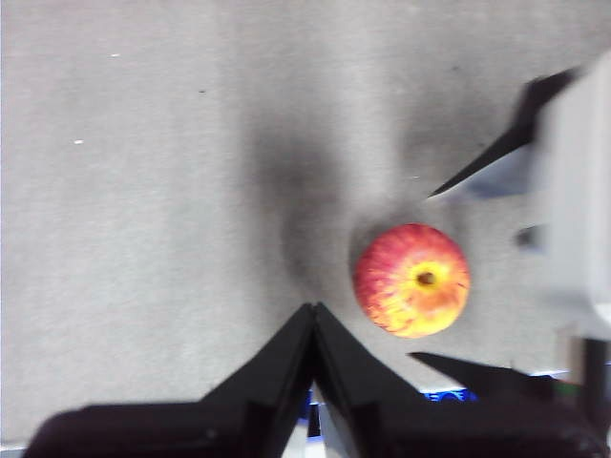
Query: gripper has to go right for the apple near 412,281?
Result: yes
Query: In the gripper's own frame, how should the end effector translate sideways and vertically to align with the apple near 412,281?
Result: right: 0.067 m; down: 0.064 m
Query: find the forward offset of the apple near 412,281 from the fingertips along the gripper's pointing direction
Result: around 0.156 m
